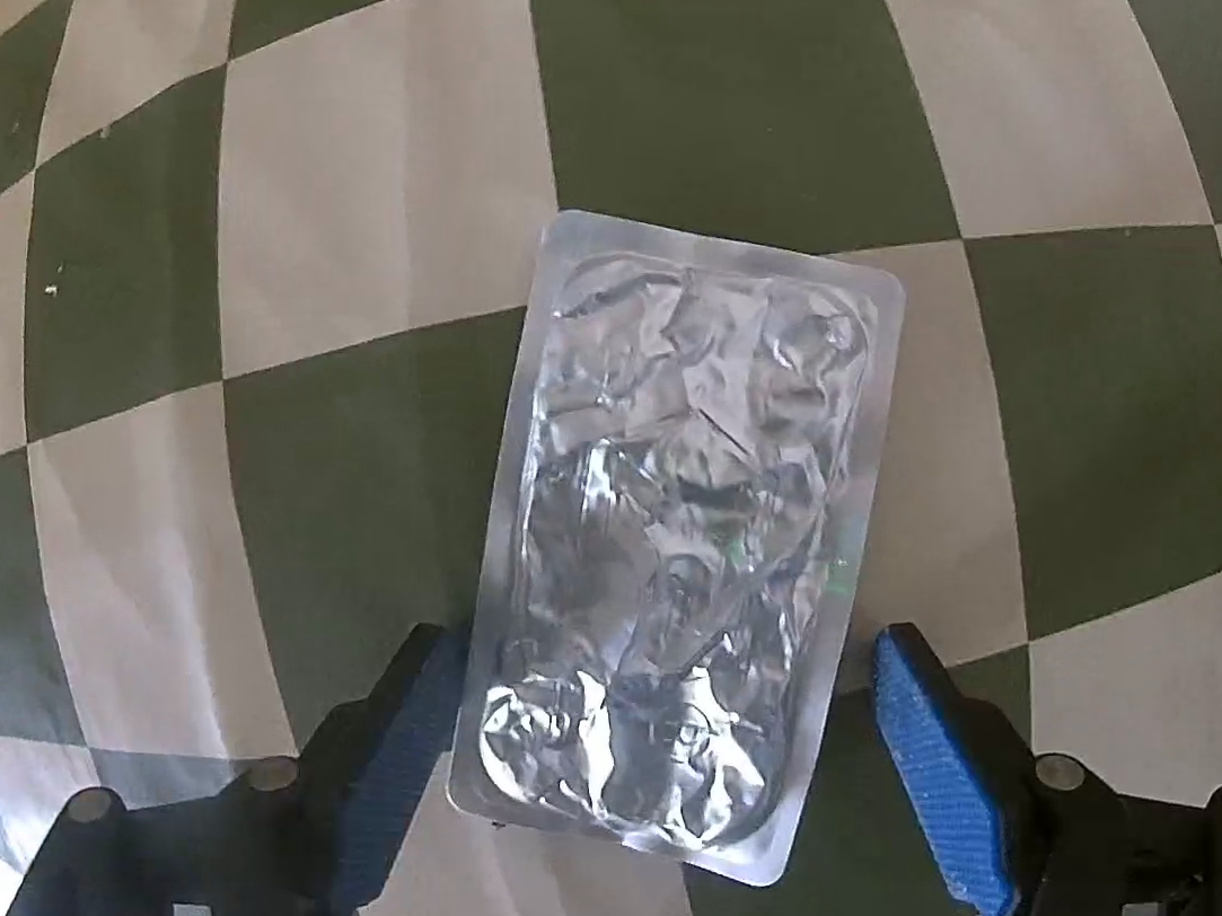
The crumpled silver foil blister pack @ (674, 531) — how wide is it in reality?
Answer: Approx. 6.1 centimeters
